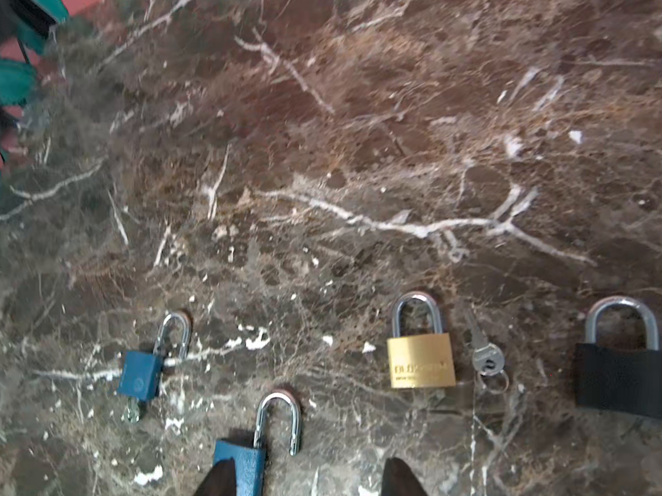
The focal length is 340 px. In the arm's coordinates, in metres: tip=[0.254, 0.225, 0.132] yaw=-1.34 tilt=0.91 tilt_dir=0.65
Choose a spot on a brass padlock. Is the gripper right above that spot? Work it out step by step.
Brass padlock: at (419, 360)
Where the gripper would land: (399, 441)
Offset right in the picture: about 0.018 m
Offset up in the picture: about 0.041 m
Picture right, in the arm's axes = (cos(yaw), sin(yaw)) = (cos(-1.34), sin(-1.34)) = (0.229, -0.973)
Picture up, in the arm's axes = (-sin(yaw), cos(yaw)) = (0.973, 0.229)
Move = offset right * picture right + offset up * picture up = 0.018 * (0.229, -0.973) + 0.041 * (0.973, 0.229) = (0.044, -0.008) m
Target = tip + move = (0.254, 0.225) + (0.044, -0.008) = (0.298, 0.217) m
Distance to move = sqrt(0.044^2 + (-0.008)^2) = 0.045 m
Lined up (within 0.02 m)? 0.045 >= 0.02, so no
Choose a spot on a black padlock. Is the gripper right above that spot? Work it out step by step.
Black padlock: at (622, 383)
Where the gripper would land: (399, 441)
Offset right in the picture: about 0.105 m
Offset up in the picture: about 0.027 m
Picture right, in the arm's axes = (cos(yaw), sin(yaw)) = (cos(-1.34), sin(-1.34)) = (0.229, -0.973)
Picture up, in the arm's axes = (-sin(yaw), cos(yaw)) = (0.973, 0.229)
Move = offset right * picture right + offset up * picture up = 0.105 * (0.229, -0.973) + 0.027 * (0.973, 0.229) = (0.050, -0.096) m
Target = tip + move = (0.254, 0.225) + (0.050, -0.096) = (0.304, 0.129) m
Distance to move = sqrt(0.050^2 + (-0.096)^2) = 0.108 m
Lined up (within 0.02 m)? 0.108 >= 0.02, so no
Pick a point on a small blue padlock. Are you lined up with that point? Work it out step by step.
Small blue padlock: at (138, 375)
Where the gripper would land: (399, 441)
Offset right in the picture: about -0.208 m
Offset up in the picture: about 0.042 m
Picture right, in the arm's axes = (cos(yaw), sin(yaw)) = (cos(-1.34), sin(-1.34)) = (0.229, -0.973)
Picture up, in the arm's axes = (-sin(yaw), cos(yaw)) = (0.973, 0.229)
Move = offset right * picture right + offset up * picture up = -0.208 * (0.229, -0.973) + 0.042 * (0.973, 0.229) = (-0.007, 0.212) m
Target = tip + move = (0.254, 0.225) + (-0.007, 0.212) = (0.247, 0.437) m
Distance to move = sqrt((-0.007)^2 + 0.212^2) = 0.212 m
Lined up (within 0.02 m)? 0.212 >= 0.02, so no
